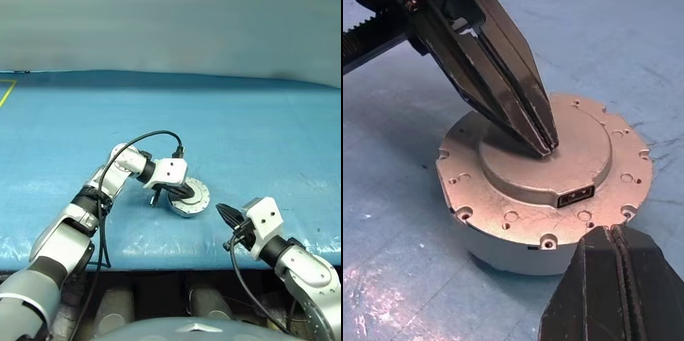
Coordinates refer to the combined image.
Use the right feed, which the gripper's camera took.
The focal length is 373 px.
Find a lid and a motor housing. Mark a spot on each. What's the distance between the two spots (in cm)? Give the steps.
Lid: pixel (543, 163), depth ≈ 15.5 cm
Motor housing: pixel (505, 250), depth ≈ 14.5 cm
Difference in the image plane ≈ 3.8 cm
Depth difference = 15.5 - 14.5 = 1.0 cm
Total distance = √(difference in the image plane² + depth difference²) = √(3.8² + 1.0²) = 3.9 cm
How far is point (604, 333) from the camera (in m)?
0.062
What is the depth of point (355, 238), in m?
0.174
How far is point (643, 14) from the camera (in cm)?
34.6
